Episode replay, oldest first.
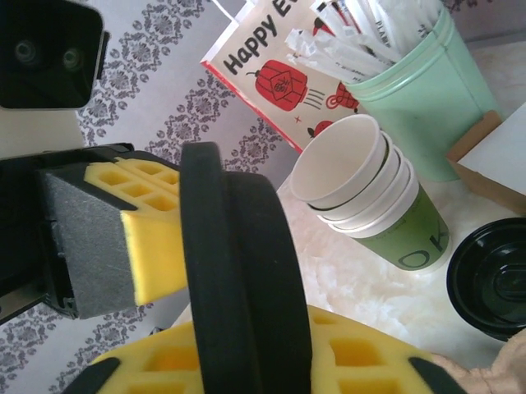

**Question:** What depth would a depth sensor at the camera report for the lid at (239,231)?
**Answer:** 6.7 cm.

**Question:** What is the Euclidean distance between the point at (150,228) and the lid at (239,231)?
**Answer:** 5.0 cm.

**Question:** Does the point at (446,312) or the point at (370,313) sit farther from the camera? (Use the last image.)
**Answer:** The point at (370,313).

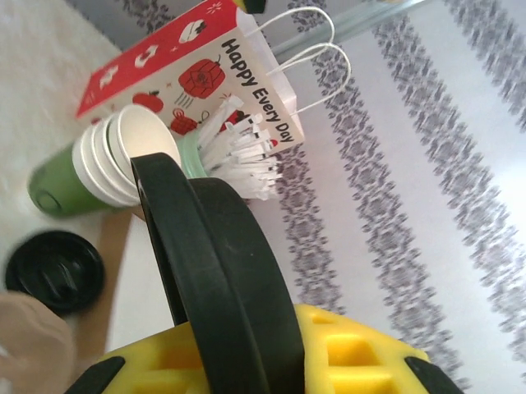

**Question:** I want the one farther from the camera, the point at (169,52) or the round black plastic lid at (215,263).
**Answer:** The point at (169,52).

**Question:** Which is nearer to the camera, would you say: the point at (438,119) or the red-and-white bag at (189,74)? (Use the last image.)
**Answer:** The red-and-white bag at (189,74).

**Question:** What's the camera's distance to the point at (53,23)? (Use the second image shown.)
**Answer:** 46.4 cm.

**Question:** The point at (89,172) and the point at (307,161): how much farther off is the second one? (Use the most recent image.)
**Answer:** 33.1 cm.

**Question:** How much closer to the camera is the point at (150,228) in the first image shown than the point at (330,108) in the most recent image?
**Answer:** 53.9 cm.

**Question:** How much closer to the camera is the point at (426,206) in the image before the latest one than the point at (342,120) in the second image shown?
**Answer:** 35.2 cm.

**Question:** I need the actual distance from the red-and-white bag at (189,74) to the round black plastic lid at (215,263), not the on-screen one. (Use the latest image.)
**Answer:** 38.9 cm.

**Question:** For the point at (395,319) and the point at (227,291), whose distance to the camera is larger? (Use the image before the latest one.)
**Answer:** The point at (395,319).

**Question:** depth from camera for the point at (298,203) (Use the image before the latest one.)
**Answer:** 55.7 cm.

